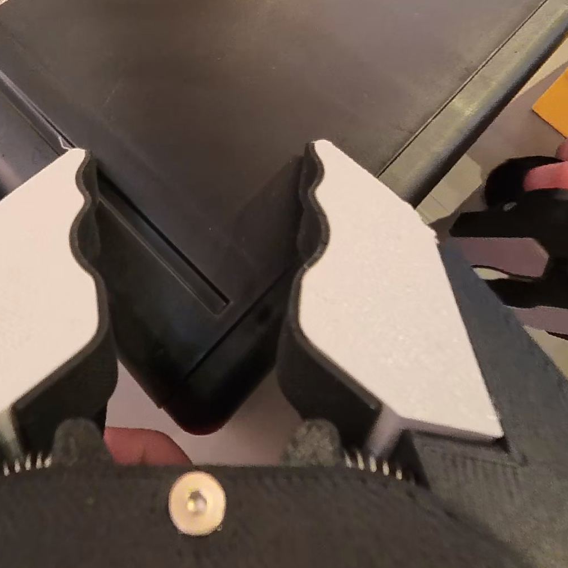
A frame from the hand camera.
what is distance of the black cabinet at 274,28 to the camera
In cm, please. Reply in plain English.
The picture puts the black cabinet at 274,28 at a depth of 15.1 cm.
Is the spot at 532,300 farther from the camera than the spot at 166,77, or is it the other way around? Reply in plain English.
Seen from the camera, of the spot at 532,300 and the spot at 166,77 the further one is the spot at 532,300.
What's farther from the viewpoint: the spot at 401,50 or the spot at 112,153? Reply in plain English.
Measured from the camera, the farther of the spot at 401,50 and the spot at 112,153 is the spot at 401,50.
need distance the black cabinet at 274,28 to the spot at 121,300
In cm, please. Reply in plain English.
The distance of the black cabinet at 274,28 from the spot at 121,300 is about 10.9 cm.
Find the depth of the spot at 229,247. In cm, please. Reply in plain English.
The distance from the camera to the spot at 229,247 is 13.0 cm.
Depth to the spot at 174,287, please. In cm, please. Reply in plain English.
The spot at 174,287 is at a depth of 12.6 cm.
